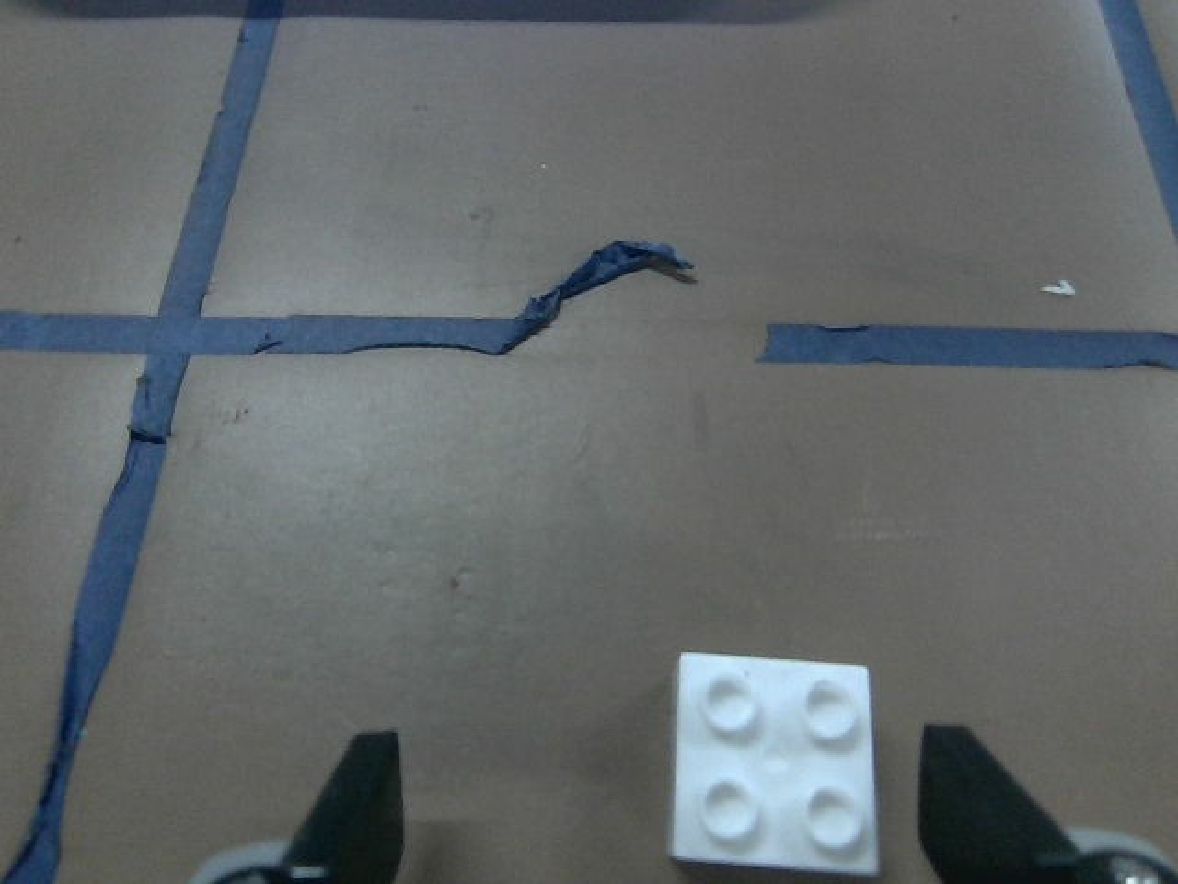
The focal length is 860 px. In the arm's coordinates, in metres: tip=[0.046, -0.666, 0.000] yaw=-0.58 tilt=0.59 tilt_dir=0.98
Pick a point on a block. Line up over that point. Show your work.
Block: at (775, 768)
Spot straight below the gripper: (655, 750)
Error right in the picture ≈ 0.018 m
Error up in the picture ≈ -0.006 m
Picture right, in the arm's axes = (cos(yaw), sin(yaw)) = (cos(-0.58), sin(-0.58)) = (0.836, -0.548)
Picture up, in the arm's axes = (-sin(yaw), cos(yaw)) = (0.548, 0.836)
Move = error right · picture right + error up · picture up = 0.018 · (0.836, -0.548) + (-0.006) · (0.548, 0.836) = (0.012, -0.015) m
Target = tip + move = (0.046, -0.666) + (0.012, -0.015) = (0.058, -0.681) m
Distance to move = √(0.012² + (-0.015)²) = 0.019 m
Lined up before moving (within 0.02 m)? 0.019 < 0.02, so yes
